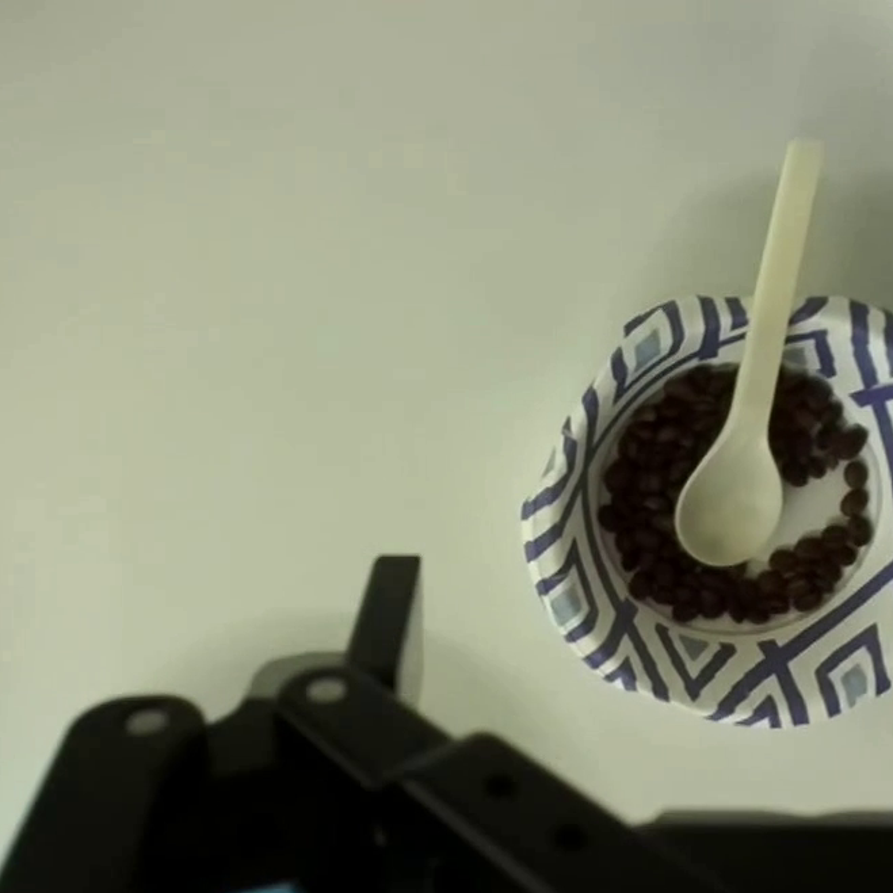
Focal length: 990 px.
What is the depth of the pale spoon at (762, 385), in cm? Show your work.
Real span: about 13.7 cm
Opposite edges: (713, 565), (822, 166)
Apparent span = sqrt((822 - 713)^2 + (565 - 166)^2) = 414 px
Depth = focal length * real span / apparent span = 990 * 13.7 / 414 = 32.8 cm
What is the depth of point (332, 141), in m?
0.331
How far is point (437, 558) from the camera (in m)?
0.366
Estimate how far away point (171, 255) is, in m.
0.343
